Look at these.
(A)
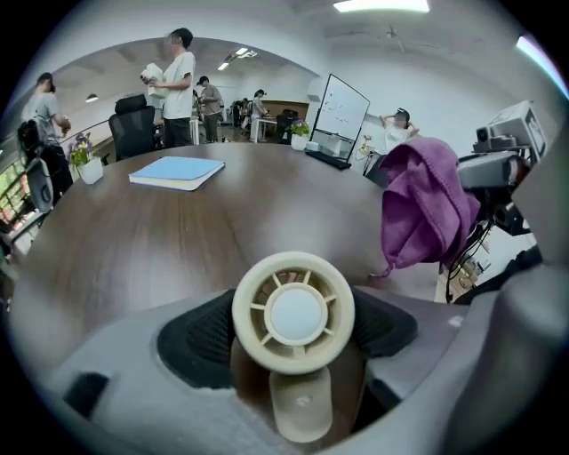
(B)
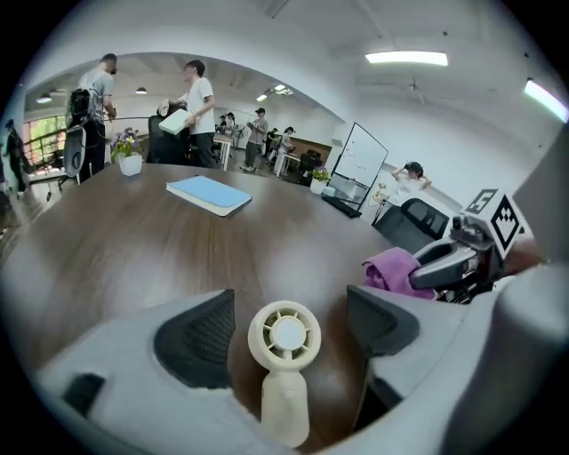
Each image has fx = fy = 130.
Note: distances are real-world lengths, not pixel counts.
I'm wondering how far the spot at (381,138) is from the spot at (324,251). ~138.5 inches
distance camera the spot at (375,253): ~15.3 inches
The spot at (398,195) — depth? ~68.7 inches
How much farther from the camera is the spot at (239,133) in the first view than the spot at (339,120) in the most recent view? 40.9 inches
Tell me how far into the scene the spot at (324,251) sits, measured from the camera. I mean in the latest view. ~12.2 inches
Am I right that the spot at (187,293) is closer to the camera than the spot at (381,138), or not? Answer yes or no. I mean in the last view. yes
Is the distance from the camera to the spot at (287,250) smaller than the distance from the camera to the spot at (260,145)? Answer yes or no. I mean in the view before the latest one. yes
